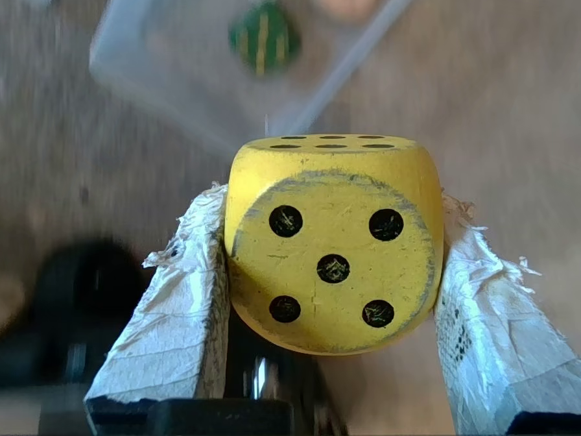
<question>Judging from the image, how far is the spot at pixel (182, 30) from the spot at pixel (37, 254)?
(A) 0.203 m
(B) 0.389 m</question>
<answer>(B)</answer>
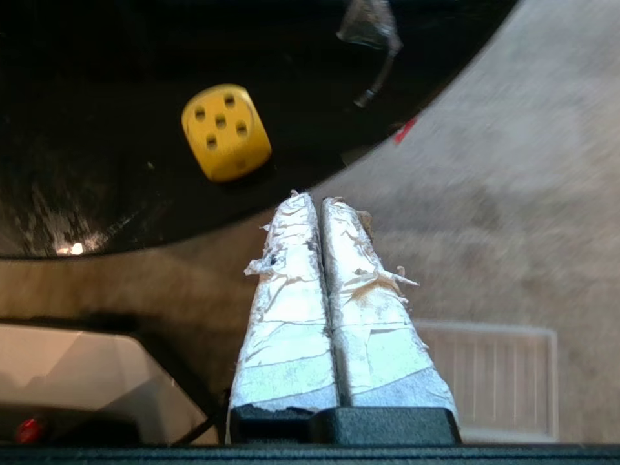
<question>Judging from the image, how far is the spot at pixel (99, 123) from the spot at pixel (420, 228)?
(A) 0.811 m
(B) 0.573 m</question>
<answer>(B)</answer>
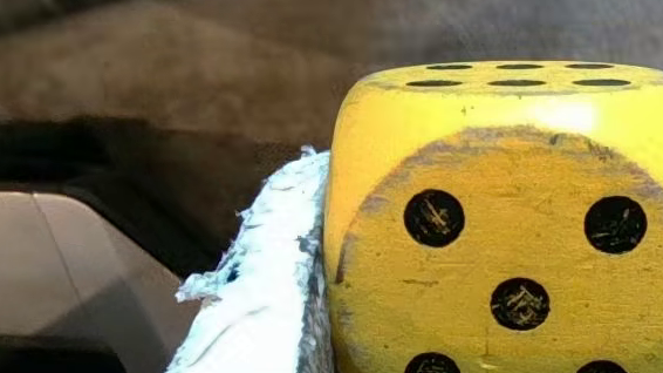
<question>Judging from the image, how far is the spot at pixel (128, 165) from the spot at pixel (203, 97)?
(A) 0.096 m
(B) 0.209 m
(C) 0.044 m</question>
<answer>(A)</answer>
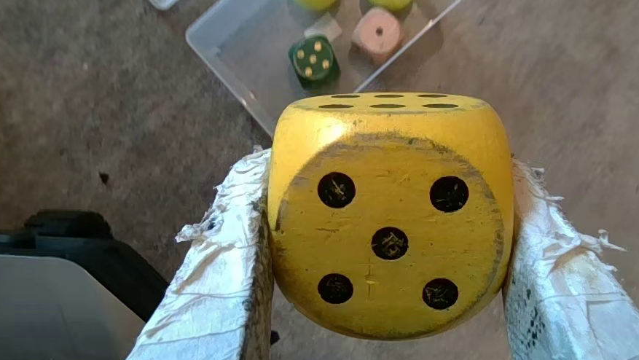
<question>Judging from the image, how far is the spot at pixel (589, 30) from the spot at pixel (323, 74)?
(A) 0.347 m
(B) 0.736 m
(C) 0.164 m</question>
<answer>(A)</answer>
